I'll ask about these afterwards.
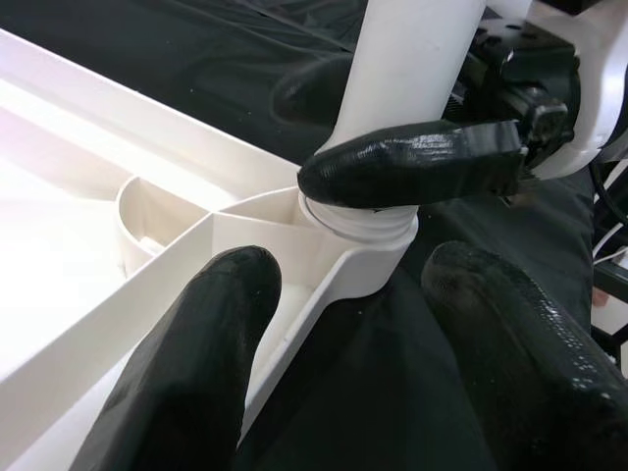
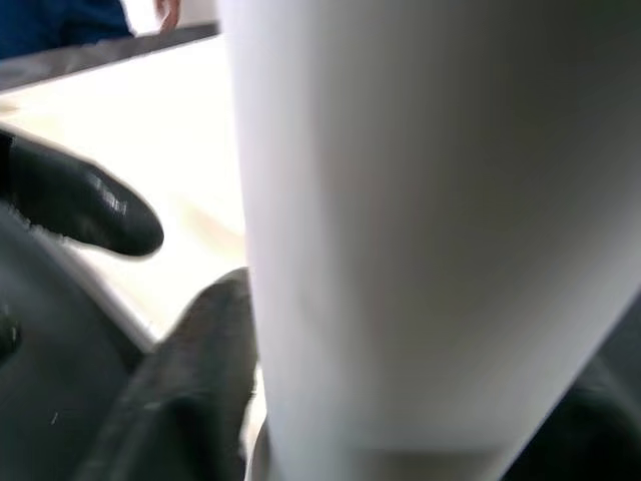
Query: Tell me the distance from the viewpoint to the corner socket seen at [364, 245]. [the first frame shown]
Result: 16.8cm
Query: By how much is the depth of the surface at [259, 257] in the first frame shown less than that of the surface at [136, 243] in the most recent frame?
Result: 4.4cm
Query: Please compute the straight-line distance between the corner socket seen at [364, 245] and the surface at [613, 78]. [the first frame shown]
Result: 11.0cm
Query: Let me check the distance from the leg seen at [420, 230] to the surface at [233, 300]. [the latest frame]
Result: 4.1cm
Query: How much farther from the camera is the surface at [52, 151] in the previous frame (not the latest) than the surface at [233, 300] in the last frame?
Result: 13.9cm
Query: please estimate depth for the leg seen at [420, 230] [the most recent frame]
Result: 4.6cm
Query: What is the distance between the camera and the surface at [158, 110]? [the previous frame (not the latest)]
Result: 20.8cm
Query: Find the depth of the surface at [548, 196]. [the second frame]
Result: 4.3cm
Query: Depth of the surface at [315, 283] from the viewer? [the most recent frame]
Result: 5.3cm
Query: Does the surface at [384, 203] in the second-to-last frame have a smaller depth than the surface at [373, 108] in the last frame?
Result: nope
